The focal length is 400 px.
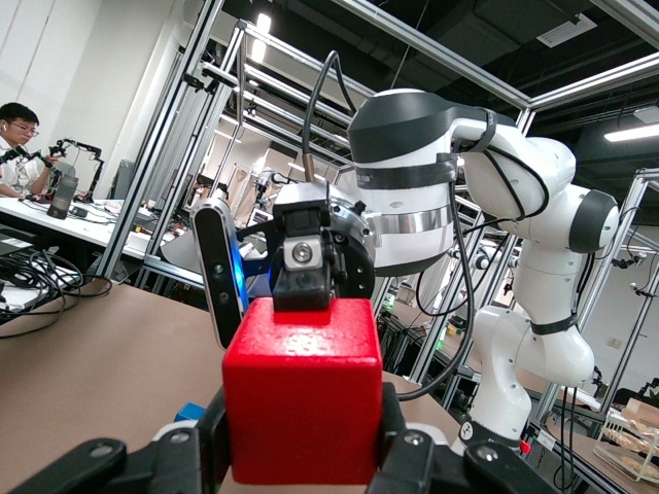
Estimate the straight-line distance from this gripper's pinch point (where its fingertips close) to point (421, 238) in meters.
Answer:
0.260

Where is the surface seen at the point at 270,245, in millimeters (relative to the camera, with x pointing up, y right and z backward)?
(4, -38, -241)

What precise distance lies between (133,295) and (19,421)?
72.0 cm

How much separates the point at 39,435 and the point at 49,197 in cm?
220.9

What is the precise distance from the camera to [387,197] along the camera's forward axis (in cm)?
39.5

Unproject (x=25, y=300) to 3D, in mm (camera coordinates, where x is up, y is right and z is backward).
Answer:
(-111, -703, -904)

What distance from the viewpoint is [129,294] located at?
1.225 metres

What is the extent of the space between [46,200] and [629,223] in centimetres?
294.1

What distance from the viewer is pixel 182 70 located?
4.071 feet

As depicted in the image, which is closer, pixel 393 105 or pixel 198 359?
pixel 393 105

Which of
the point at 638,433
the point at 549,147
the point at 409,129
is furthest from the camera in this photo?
the point at 638,433

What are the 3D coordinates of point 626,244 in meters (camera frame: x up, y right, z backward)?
(0.032, 1.347, -1.812)

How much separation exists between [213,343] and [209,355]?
0.339ft

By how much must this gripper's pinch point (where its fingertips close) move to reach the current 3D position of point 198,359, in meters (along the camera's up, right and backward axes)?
(-0.202, -0.318, -0.806)

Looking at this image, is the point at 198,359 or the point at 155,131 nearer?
the point at 198,359

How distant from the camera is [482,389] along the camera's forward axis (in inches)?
34.32

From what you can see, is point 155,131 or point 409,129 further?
point 155,131

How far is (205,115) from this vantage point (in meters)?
1.965

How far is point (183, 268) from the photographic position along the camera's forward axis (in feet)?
6.322

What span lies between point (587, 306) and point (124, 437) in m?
1.783

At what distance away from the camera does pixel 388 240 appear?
39.5cm

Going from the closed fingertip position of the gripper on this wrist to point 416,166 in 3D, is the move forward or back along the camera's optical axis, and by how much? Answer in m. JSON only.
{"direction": "forward", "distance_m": 0.221}

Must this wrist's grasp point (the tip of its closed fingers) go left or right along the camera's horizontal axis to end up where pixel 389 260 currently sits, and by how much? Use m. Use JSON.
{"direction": "right", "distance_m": 0.067}

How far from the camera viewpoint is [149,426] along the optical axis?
0.642 metres

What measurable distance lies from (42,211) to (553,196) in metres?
2.189

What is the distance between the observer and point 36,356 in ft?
2.324

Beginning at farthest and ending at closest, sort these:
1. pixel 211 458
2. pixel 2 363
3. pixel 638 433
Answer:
pixel 638 433 > pixel 2 363 > pixel 211 458
